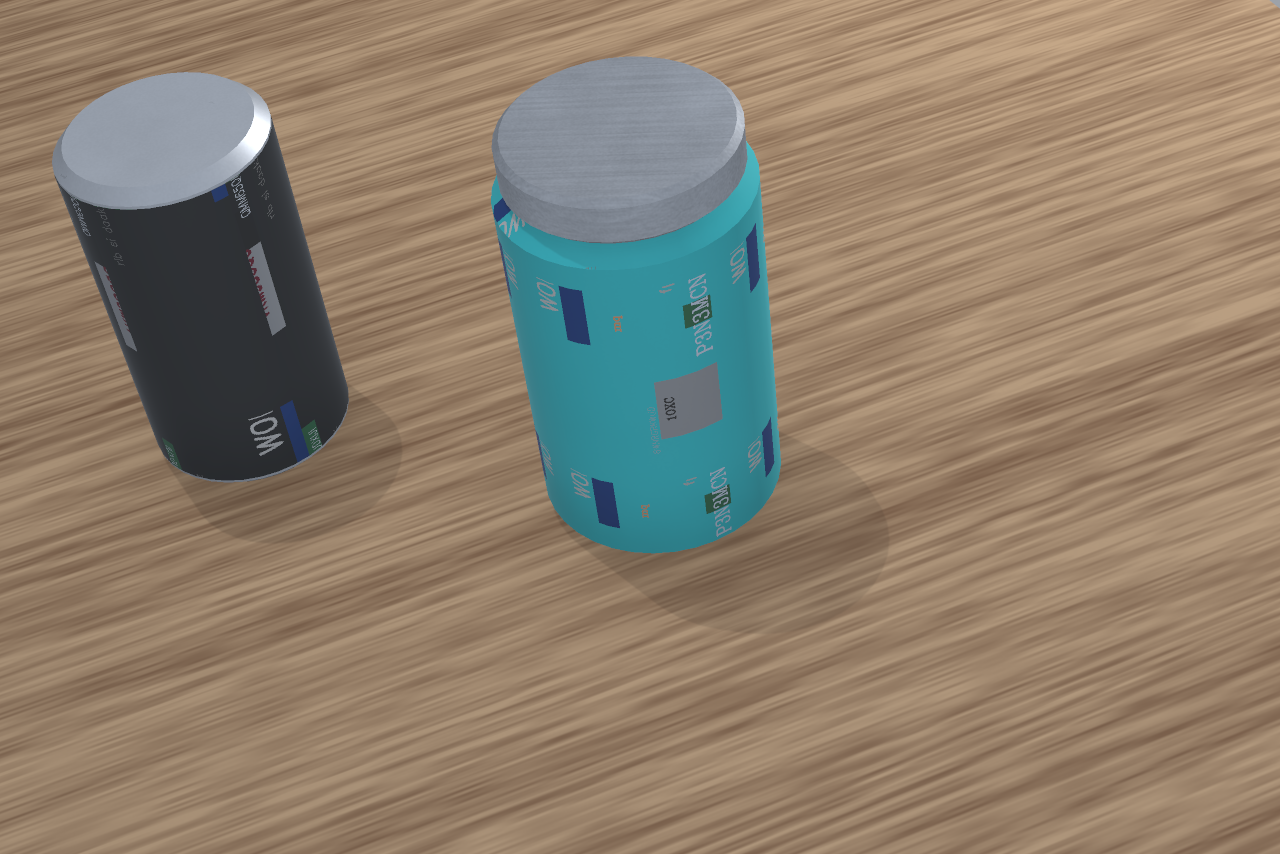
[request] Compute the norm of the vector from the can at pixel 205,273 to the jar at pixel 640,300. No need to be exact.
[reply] 14 centimeters
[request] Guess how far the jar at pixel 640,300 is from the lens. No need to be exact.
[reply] 53 centimeters
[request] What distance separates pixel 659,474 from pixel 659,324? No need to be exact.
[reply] 6 centimeters
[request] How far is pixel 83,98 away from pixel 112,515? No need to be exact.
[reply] 25 centimeters
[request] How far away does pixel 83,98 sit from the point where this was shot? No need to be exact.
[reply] 82 centimeters
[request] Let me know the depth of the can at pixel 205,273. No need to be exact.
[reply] 58 centimeters
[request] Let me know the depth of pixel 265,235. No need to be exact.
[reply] 59 centimeters
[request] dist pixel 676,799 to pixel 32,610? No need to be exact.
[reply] 22 centimeters
